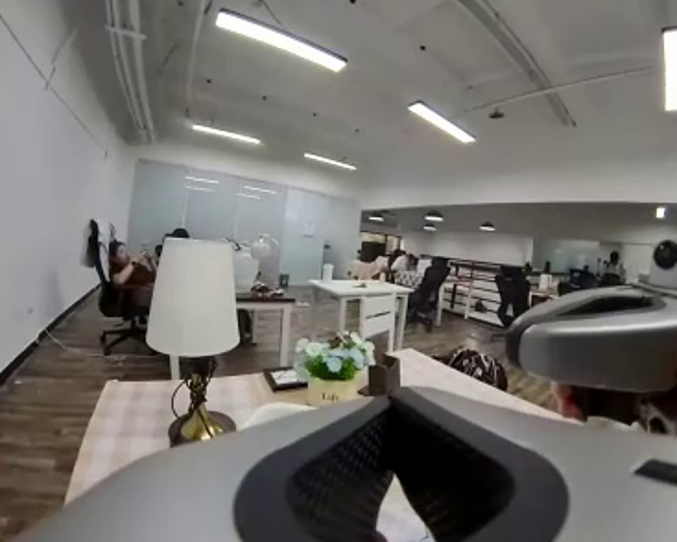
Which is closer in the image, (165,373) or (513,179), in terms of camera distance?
(165,373)

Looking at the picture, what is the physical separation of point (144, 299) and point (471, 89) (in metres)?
4.378

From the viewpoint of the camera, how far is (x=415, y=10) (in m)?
1.926

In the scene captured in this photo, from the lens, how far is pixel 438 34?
2.177 m

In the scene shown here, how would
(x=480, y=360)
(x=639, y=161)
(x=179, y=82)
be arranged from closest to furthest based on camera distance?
(x=480, y=360) < (x=639, y=161) < (x=179, y=82)

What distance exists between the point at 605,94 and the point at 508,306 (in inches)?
116.03

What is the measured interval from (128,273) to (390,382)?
7.855 feet

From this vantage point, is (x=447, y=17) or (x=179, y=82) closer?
(x=447, y=17)

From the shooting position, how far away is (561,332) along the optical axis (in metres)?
0.090

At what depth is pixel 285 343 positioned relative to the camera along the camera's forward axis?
1.843 m

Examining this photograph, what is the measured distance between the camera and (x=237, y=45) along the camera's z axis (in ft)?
9.343

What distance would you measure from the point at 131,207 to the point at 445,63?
17.603 ft

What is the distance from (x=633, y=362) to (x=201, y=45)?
4443 mm

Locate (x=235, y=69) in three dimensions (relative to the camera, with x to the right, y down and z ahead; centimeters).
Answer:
(-158.7, -285.8, 341.6)

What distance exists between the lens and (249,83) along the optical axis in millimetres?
3830

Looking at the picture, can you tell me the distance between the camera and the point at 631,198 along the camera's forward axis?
233.6 centimetres

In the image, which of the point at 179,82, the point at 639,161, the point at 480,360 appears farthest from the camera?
the point at 179,82

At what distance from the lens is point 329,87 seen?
145.85 inches

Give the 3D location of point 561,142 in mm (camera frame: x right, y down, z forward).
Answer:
(3190, -1872, 3008)

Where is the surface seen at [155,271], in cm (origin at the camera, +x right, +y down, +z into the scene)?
(-170.7, 2.4, 243.9)

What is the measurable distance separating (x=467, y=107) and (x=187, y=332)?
452.5 cm

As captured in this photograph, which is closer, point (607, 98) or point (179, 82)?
point (607, 98)

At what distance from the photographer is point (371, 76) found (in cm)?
323.9
